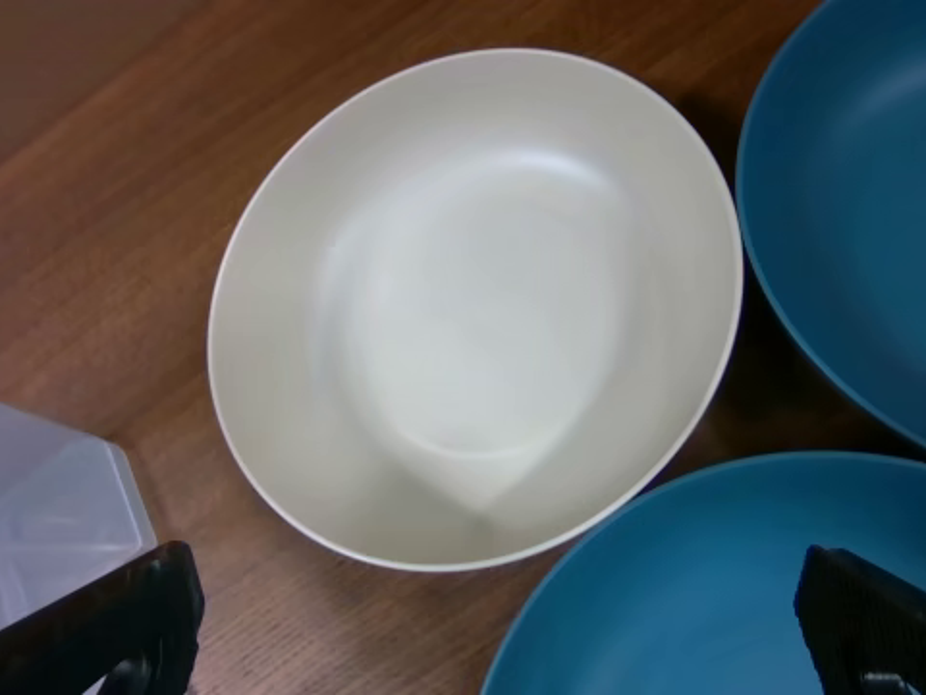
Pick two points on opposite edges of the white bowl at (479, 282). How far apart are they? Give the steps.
True size ≈ 20.2 cm
Edges: (275, 509), (674, 111)
Size in the image = √((674 - 275)² + (509 - 111)²) = 564 px
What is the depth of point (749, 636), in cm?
20.3
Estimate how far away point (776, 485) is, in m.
0.18
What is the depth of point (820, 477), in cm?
17.9
